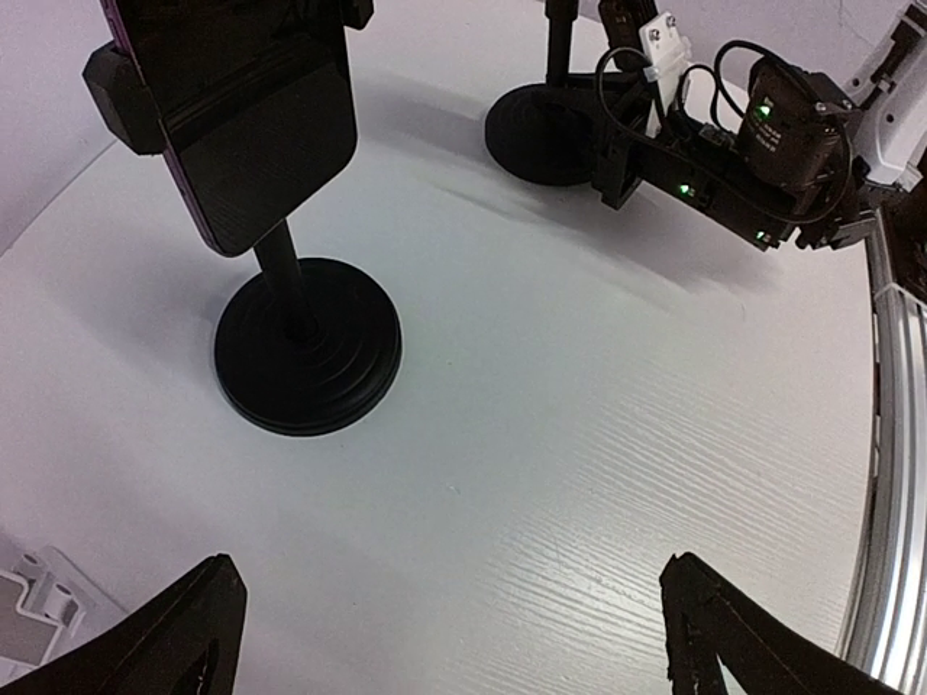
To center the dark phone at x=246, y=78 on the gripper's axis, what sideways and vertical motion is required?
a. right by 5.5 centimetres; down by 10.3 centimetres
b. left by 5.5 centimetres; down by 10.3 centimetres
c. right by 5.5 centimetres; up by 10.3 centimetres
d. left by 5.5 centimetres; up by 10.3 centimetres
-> d. left by 5.5 centimetres; up by 10.3 centimetres
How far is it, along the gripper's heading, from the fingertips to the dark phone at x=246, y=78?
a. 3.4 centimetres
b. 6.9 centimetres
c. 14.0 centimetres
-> b. 6.9 centimetres
